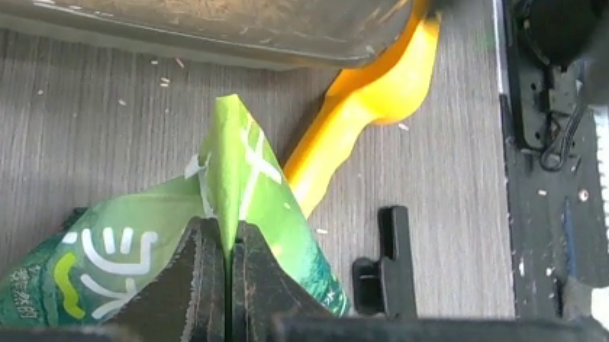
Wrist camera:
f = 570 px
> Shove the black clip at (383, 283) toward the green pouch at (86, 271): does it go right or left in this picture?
left
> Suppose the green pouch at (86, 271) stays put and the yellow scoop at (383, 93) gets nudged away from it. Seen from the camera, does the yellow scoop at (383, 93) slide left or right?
right
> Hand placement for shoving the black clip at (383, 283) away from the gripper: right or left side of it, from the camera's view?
left
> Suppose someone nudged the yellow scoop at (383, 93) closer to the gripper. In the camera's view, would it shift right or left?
left
